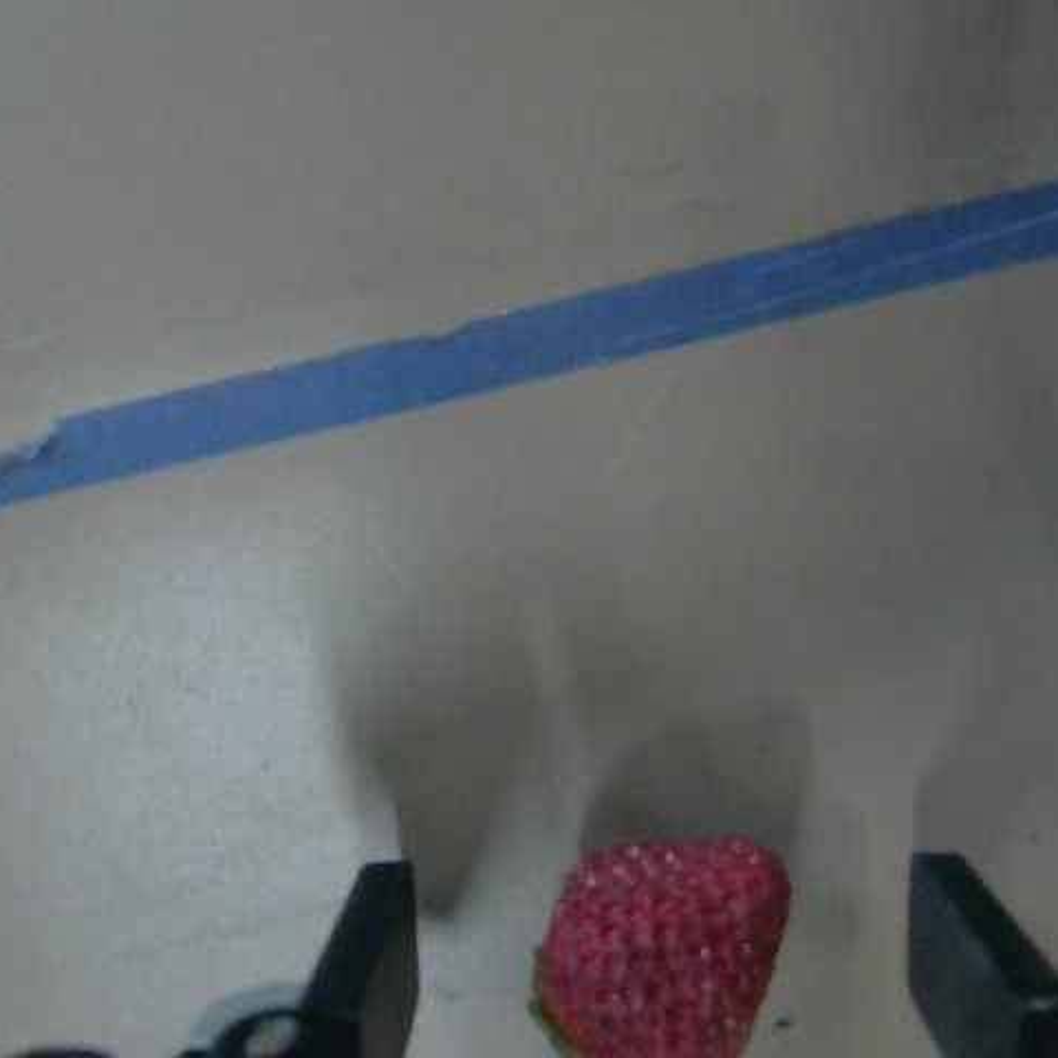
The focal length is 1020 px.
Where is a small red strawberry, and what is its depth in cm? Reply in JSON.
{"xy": [657, 953], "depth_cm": 12.9}
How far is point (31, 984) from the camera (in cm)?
15.7
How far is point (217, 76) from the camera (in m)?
0.14
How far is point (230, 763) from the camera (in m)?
0.15
